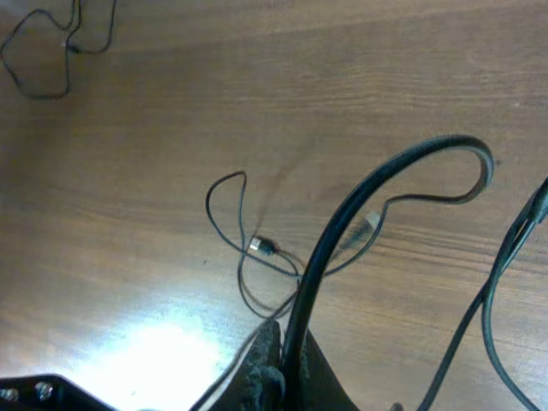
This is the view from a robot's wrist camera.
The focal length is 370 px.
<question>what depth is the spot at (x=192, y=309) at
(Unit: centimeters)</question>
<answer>54 cm</answer>
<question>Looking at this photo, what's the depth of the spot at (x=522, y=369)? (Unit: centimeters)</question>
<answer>36 cm</answer>
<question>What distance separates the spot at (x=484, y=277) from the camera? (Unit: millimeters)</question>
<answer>372 mm</answer>
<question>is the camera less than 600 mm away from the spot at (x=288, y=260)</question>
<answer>yes</answer>
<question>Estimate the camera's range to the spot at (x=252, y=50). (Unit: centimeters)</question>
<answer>50 cm</answer>
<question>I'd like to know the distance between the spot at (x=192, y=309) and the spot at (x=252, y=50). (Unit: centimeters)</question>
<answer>37 cm</answer>
